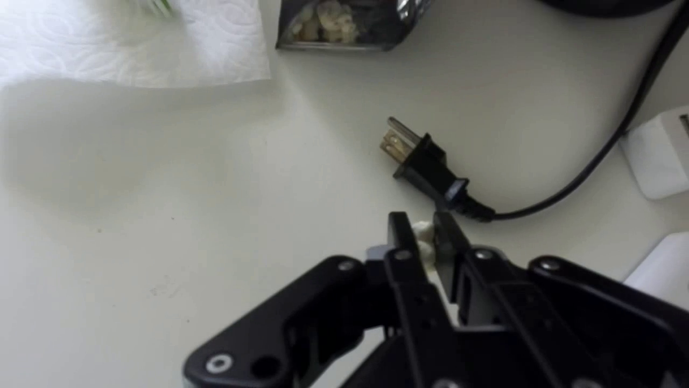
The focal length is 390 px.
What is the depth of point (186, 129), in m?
0.24
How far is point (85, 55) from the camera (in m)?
0.22
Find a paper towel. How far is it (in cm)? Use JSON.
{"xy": [75, 39], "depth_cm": 22.7}
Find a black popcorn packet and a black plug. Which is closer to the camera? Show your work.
Black popcorn packet: at (324, 25), depth ~ 23.2 cm
Black plug: at (412, 150), depth ~ 20.8 cm
Compare the depths: 20.8 < 23.2
Answer: black plug
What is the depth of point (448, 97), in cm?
24.2
